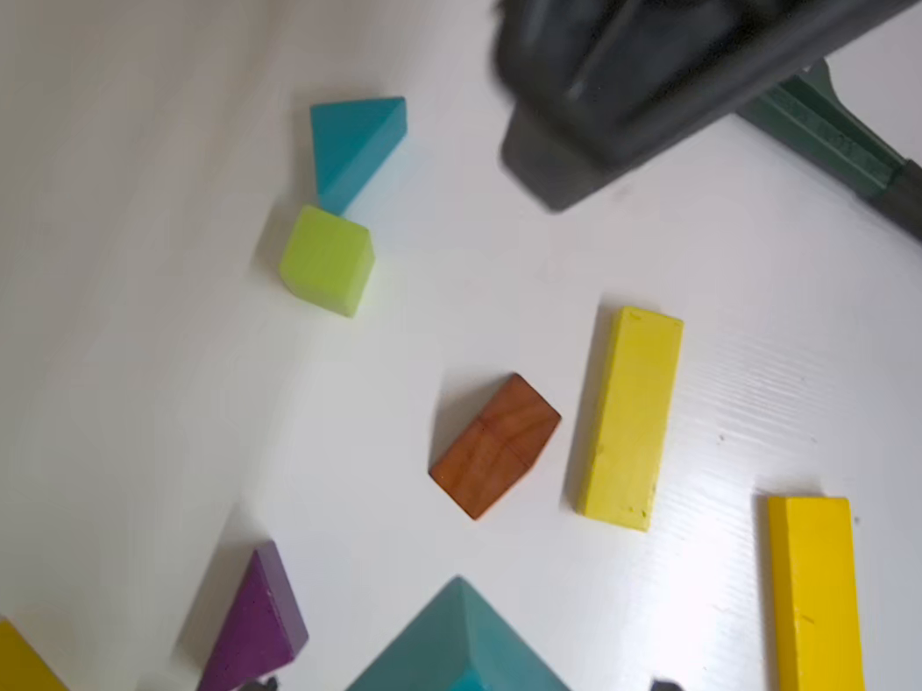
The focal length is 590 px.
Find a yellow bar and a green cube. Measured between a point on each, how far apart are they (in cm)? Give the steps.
Yellow bar: pixel (641, 363), depth: about 25.6 cm
Green cube: pixel (326, 260), depth: about 23.9 cm
Difference in the image plane: about 13.9 cm
Depth difference = 25.6 - 23.9 = 1.7 cm
Distance = sqrt(difference in the image plane^2 + depth difference^2) = sqrt(13.9^2 + 1.7^2) = 14.0 cm
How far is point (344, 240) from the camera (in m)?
0.240
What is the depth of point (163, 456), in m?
0.249
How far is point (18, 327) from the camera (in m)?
0.252
